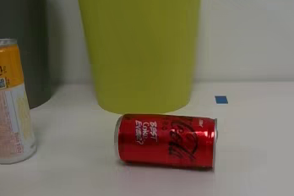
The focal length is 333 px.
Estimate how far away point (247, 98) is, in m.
0.562
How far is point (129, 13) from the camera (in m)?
0.437
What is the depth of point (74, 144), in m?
0.420
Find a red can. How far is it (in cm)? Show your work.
Pixel: (165, 141)
Edges: (117, 138), (215, 144)
Apparent size = sqrt((215 - 117)^2 + (144 - 138)^2) = 98 px
True size ≈ 10.0 cm
Distance = focal length * true size / apparent size = 333 * 10.0 / 98 = 34.0 cm
